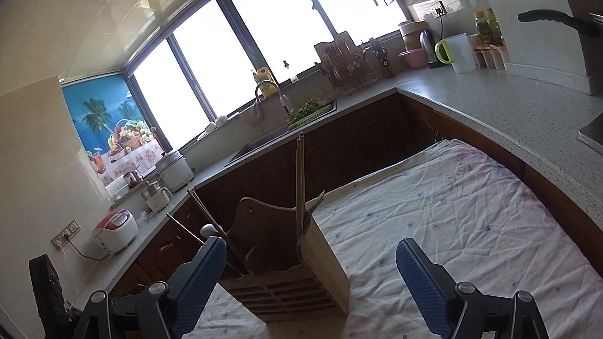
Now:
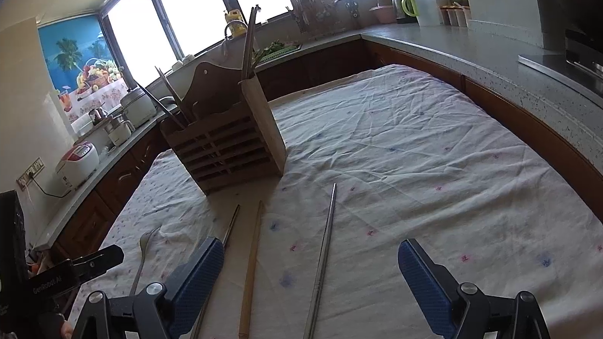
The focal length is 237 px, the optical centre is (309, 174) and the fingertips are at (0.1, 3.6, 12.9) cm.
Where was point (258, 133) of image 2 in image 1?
[322, 289]
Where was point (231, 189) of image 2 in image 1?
[293, 324]
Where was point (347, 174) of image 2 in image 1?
[416, 322]
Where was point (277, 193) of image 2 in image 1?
out of view
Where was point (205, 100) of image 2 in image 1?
[257, 246]
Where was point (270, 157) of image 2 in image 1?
[336, 304]
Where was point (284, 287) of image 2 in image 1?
out of view
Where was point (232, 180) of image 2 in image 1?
[295, 316]
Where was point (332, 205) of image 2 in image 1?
out of view
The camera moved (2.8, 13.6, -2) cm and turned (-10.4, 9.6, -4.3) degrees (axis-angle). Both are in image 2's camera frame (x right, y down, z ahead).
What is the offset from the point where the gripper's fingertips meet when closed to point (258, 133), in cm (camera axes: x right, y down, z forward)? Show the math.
In image 1: (322, 289)
Lens distortion: too large to triangulate
Estimated depth ≈ 28.7 cm
Right of the camera ≈ -6.4 cm
Down from the camera ≈ -5.1 cm
From the fingertips = (right, down, depth) - fingertips = (-6.4, -5.1, 28.7) - (0.1, 3.6, 12.9) = (-6.5, -8.7, 15.8) cm
Is that point where the fingertips would close? no
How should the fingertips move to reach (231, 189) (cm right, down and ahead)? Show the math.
In image 1: (293, 324)
Lens distortion: too large to triangulate
Estimated depth ≈ 33.8 cm
Right of the camera ≈ -11.6 cm
Down from the camera ≈ 2.3 cm
From the fingertips = (right, down, depth) - fingertips = (-11.6, 2.3, 33.8) - (0.1, 3.6, 12.9) = (-11.7, -1.3, 20.9) cm
Is that point where the fingertips would close? no
